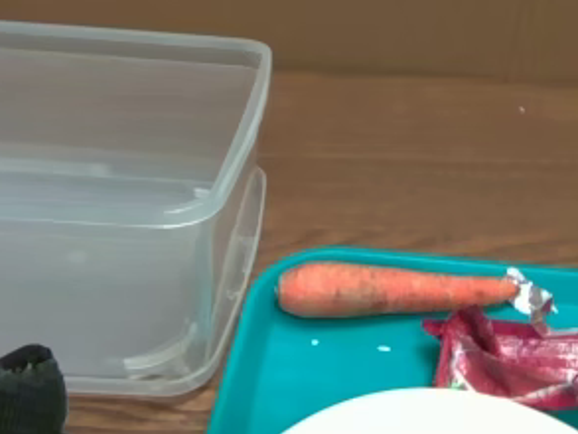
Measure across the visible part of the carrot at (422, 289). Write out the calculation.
Actual size ≈ 12.7 cm
Endpoints: (279, 289), (515, 289)
Size in the image = 515 - 279 = 236 px
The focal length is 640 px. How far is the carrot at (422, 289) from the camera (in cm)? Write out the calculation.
Distance from the camera = focal length * actual size / size in the image = 640 * 12.7 / 236 = 34.4 cm
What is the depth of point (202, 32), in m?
0.601
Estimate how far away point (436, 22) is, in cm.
60.8
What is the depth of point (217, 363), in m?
0.303
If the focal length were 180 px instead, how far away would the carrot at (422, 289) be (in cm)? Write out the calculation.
Distance from the camera = focal length * actual size / size in the image = 180 * 12.7 / 236 = 9.7 cm
